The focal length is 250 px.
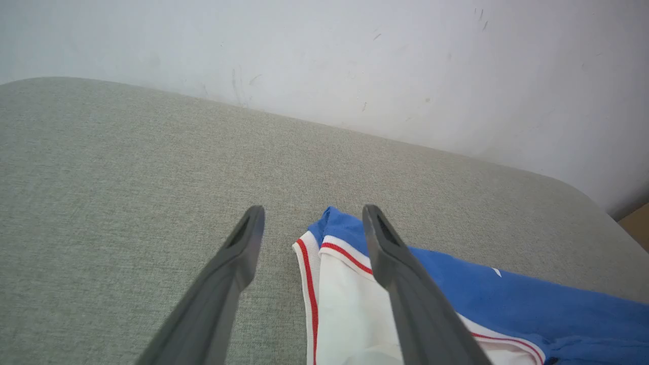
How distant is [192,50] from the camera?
45.2cm

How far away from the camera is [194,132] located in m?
0.296

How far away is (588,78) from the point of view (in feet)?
1.644

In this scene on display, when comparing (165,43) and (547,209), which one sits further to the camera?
(165,43)

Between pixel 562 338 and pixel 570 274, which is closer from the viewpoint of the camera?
pixel 562 338

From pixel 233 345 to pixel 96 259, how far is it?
0.110 metres

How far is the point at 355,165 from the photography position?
325mm

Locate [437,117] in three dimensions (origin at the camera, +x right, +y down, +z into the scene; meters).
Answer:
(0.256, -0.130, 0.553)

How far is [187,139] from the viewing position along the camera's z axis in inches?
11.09

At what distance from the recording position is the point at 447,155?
1.386 ft

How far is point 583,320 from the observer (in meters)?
0.218

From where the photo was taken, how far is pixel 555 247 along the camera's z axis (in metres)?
0.301

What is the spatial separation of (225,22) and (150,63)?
6.77 inches

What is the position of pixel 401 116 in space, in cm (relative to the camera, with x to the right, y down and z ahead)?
(17.4, -13.1, 55.0)

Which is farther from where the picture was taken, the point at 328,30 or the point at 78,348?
the point at 328,30

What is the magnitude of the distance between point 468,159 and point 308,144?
29.2 cm

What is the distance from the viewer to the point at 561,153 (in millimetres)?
632

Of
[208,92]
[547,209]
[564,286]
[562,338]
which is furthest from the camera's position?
[208,92]

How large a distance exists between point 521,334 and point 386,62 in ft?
1.455

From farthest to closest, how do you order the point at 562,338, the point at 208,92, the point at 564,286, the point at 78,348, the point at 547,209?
1. the point at 208,92
2. the point at 547,209
3. the point at 564,286
4. the point at 562,338
5. the point at 78,348

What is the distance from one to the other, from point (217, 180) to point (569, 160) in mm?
873

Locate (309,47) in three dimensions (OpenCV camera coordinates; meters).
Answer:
(-0.023, -0.233, 0.452)

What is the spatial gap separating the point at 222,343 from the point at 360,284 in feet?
0.459
